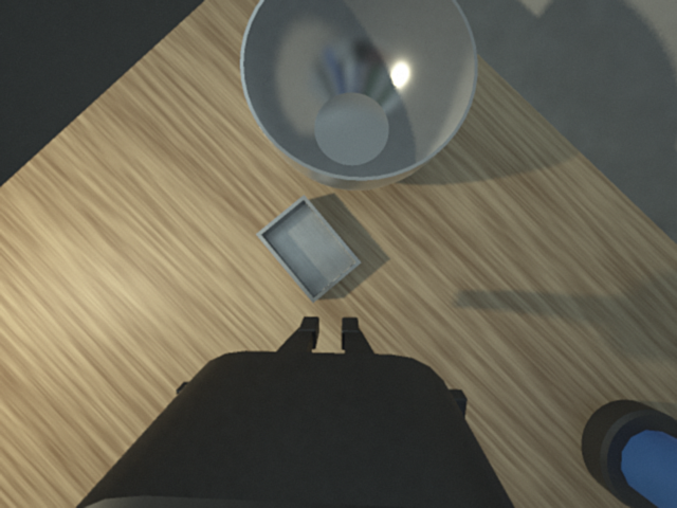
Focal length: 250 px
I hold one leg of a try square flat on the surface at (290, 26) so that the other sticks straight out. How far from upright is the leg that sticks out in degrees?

77

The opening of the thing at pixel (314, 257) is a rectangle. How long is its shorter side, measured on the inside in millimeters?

51

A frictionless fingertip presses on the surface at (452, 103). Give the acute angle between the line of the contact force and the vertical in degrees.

79

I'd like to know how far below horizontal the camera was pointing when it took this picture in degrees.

87

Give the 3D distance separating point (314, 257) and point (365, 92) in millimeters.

173

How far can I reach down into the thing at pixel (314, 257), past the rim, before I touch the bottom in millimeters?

15

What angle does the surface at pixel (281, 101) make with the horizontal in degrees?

56

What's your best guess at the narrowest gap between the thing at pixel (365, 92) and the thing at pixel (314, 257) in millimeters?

21

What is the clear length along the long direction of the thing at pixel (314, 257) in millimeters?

75

